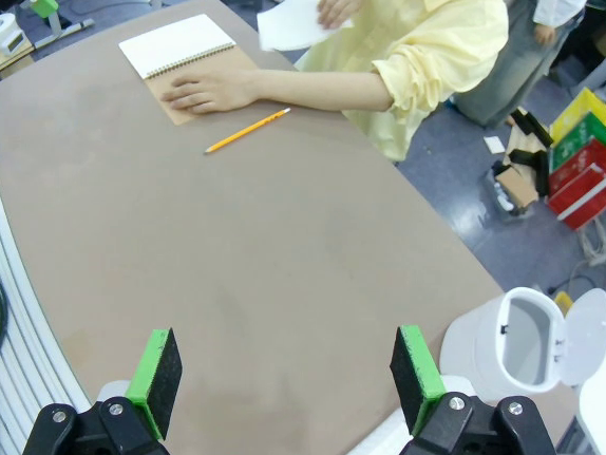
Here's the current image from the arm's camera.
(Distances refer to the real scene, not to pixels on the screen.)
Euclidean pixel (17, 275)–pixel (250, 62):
605 mm.
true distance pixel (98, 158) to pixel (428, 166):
1700 mm.
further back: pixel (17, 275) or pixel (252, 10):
Pixel (252, 10).
